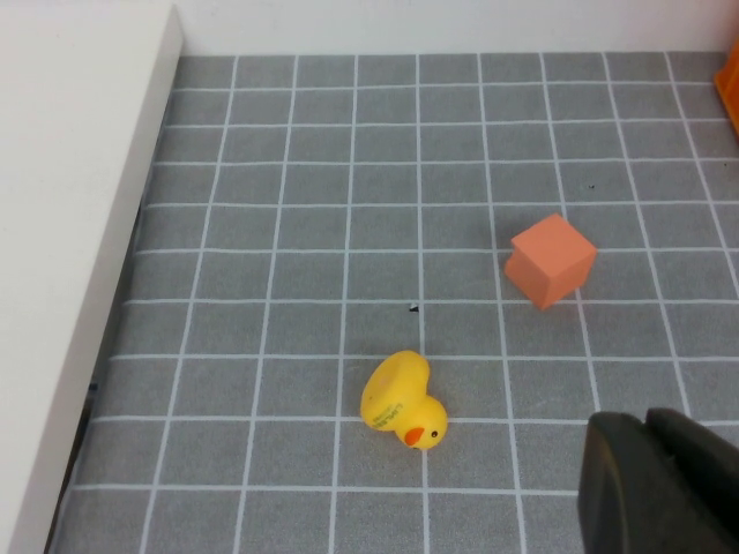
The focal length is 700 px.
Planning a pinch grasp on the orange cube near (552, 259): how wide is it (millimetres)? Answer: About 50 millimetres
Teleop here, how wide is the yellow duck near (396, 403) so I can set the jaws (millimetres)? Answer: About 48 millimetres
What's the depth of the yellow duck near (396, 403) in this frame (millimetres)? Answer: About 365 millimetres
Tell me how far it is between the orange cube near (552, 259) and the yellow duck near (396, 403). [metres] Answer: About 0.133 metres
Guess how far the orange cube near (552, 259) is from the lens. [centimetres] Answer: About 41.6 centimetres
